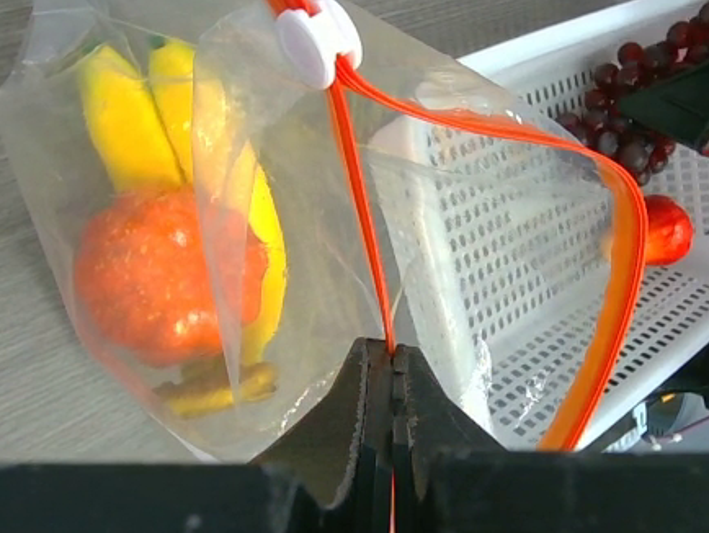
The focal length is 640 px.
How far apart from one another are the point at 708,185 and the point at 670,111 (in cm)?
12.7

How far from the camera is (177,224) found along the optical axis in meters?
0.274

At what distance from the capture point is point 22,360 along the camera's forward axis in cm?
33.4

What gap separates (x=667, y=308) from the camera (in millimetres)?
526

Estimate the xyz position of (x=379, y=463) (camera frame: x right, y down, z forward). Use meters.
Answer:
(0.003, 0.025, 0.082)

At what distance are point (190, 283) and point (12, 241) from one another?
4.45 inches

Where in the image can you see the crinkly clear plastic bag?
[435, 229]

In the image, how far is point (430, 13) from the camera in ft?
1.424

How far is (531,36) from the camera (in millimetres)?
350

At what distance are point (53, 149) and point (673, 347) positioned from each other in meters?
0.442

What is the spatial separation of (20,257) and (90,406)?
0.286 ft

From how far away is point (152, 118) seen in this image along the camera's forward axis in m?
0.288

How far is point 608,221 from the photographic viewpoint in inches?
21.99

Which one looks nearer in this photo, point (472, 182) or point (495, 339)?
point (472, 182)

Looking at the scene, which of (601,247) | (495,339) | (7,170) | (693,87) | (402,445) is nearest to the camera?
(402,445)

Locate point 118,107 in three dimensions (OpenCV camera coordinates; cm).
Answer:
(-10.2, -6.9, 28.5)

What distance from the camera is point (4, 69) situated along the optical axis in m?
0.313

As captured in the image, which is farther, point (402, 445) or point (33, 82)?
point (33, 82)
